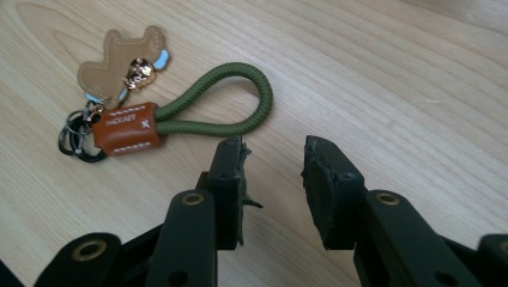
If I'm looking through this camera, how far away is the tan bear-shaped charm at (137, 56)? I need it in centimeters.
15 centimeters
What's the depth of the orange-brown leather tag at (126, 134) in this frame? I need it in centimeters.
14 centimeters
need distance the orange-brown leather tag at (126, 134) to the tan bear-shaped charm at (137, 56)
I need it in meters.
0.05 meters
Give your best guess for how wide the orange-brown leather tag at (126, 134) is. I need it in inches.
1 inch
